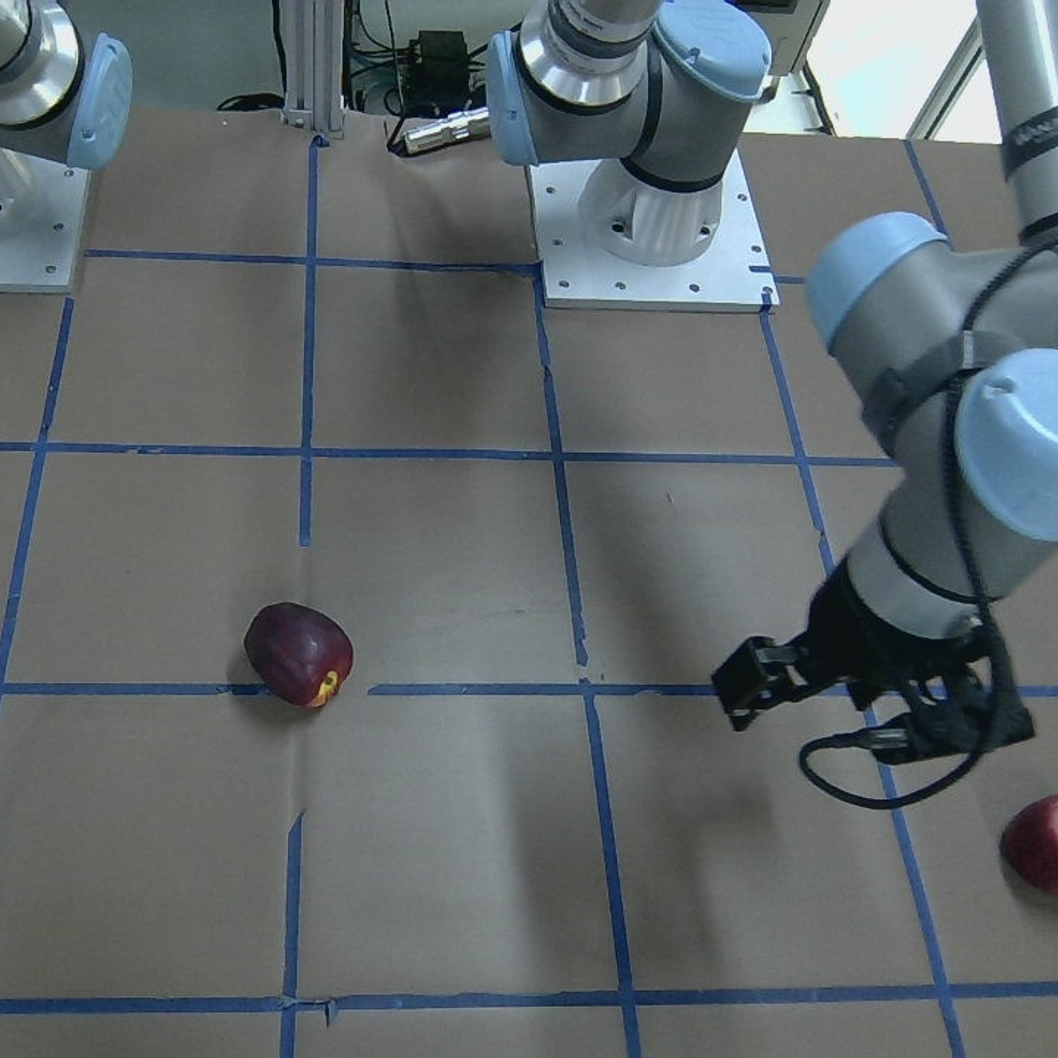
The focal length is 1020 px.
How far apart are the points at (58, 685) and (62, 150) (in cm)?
47.7
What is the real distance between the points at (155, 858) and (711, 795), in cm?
44.2
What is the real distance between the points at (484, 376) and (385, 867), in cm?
49.1
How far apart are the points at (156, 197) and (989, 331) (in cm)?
87.9
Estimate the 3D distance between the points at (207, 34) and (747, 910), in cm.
220.5
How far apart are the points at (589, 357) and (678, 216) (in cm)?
17.6
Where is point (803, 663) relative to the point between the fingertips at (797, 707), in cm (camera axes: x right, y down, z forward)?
-3.3, -4.2, -9.1
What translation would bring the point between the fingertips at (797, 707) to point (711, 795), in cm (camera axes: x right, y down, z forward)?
-2.2, 9.0, 11.6
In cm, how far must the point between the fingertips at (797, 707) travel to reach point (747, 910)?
18.1
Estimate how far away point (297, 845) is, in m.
0.792
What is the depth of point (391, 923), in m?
0.764
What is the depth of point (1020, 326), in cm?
51.1
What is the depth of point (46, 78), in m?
0.850
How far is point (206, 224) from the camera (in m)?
1.109
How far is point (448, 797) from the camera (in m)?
0.813
